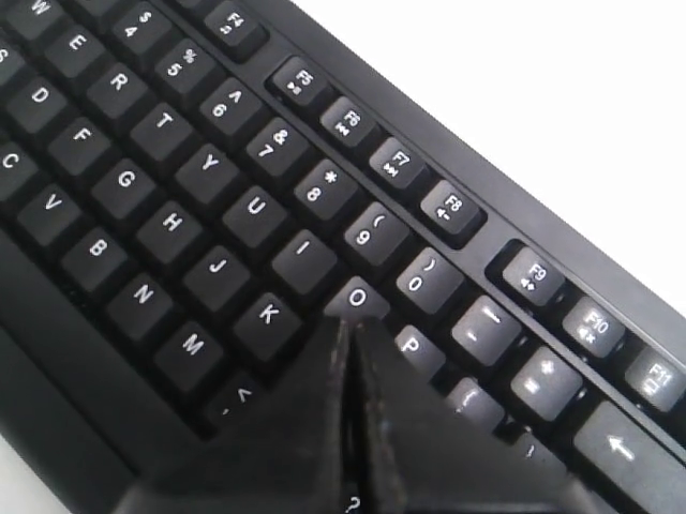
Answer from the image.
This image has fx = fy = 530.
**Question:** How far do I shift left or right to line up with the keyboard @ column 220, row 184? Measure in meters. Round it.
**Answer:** Left by 0.04 m

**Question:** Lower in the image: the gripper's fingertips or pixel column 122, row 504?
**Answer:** Pixel column 122, row 504

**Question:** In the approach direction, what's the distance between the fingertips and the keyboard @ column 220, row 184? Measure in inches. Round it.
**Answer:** 2 in

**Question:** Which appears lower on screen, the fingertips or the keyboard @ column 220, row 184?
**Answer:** The fingertips

